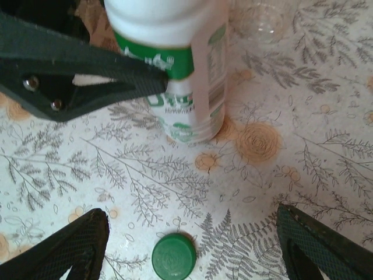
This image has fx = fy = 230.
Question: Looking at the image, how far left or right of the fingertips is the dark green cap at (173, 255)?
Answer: left by 1.5 cm

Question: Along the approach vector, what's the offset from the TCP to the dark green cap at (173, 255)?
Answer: ~6.6 cm

